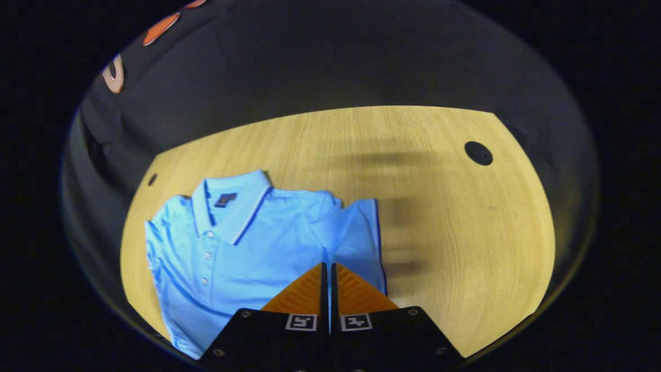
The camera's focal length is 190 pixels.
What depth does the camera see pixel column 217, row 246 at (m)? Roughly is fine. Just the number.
0.20
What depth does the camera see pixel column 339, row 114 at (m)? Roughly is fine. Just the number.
0.31
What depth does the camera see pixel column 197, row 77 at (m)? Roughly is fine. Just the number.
0.20
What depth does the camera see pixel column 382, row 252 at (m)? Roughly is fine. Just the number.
0.17
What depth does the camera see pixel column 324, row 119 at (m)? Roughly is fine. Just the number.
0.31
